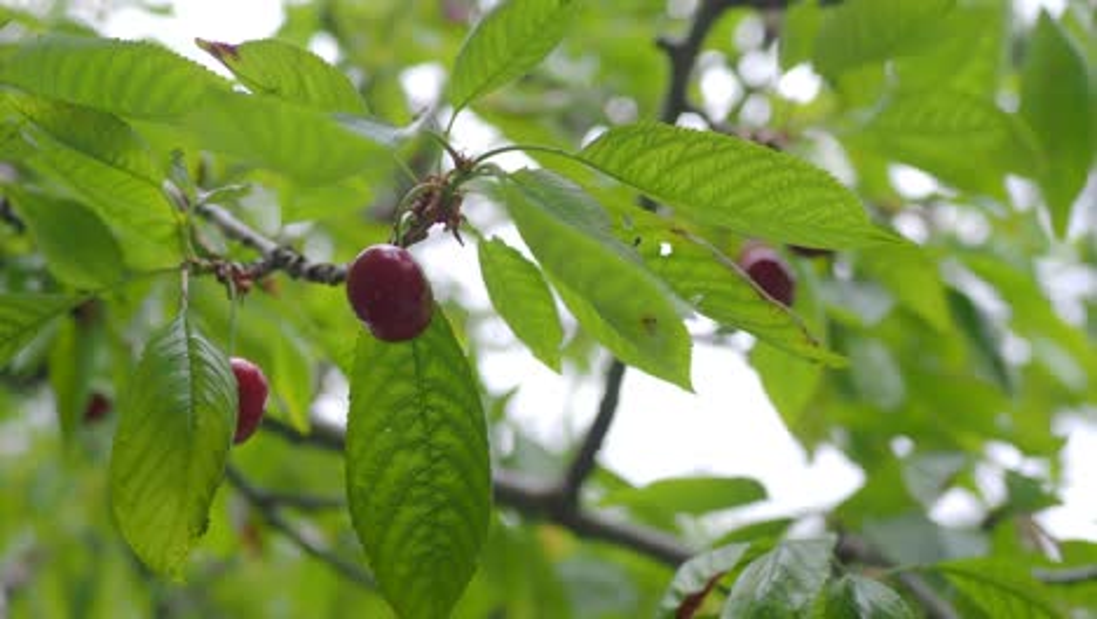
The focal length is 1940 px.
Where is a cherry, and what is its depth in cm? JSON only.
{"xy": [390, 294], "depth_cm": 42.4}
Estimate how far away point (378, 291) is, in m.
0.42
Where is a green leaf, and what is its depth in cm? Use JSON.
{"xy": [734, 186], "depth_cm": 40.1}
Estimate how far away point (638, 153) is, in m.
0.41
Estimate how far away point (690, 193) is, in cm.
40.5
